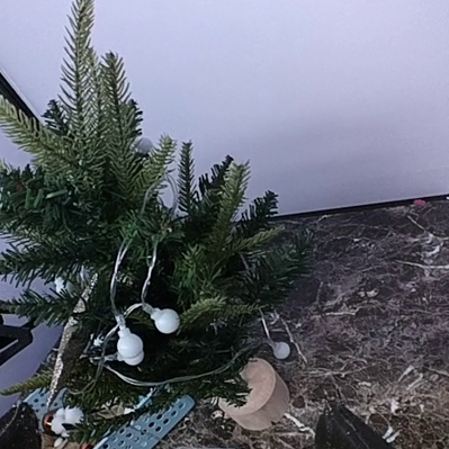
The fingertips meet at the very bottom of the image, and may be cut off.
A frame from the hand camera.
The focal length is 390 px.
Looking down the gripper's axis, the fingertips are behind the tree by 15.8 centimeters.
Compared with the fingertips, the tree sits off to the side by 6.0 centimeters to the left.
